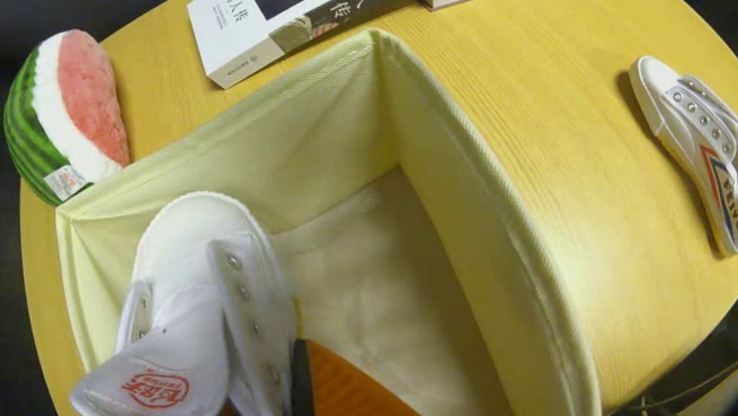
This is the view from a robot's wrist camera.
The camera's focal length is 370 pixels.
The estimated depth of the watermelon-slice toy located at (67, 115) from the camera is 27.1 centimeters.
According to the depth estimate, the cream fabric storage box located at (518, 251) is 12.9 centimeters from the camera.
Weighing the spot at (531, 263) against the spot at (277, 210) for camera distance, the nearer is the spot at (531, 263).
